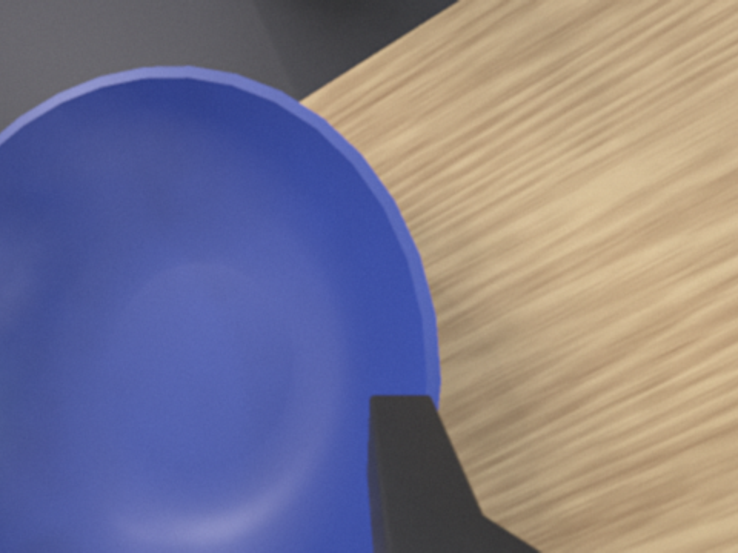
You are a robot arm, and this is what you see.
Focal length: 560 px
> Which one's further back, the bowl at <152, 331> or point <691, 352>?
the bowl at <152, 331>
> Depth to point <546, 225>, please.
16.0 cm
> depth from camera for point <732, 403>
14.5 cm
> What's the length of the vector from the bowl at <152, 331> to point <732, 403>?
16.3 cm
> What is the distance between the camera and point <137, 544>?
16.2 cm
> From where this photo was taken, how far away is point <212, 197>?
17.3 cm
